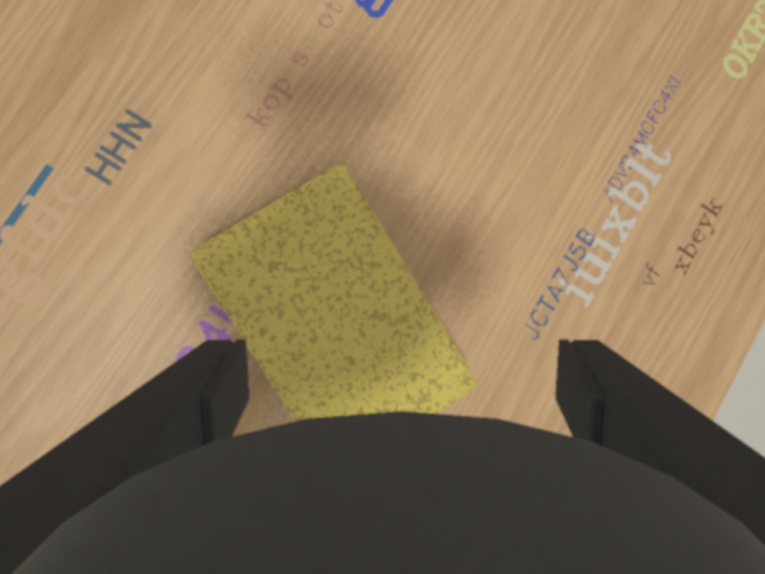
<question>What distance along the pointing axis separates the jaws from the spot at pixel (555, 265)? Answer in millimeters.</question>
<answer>163 mm</answer>
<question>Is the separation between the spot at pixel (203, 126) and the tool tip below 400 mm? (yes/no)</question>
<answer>yes</answer>
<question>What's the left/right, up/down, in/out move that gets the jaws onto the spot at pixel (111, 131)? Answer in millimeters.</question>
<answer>left by 121 mm; up by 41 mm; forward by 142 mm</answer>
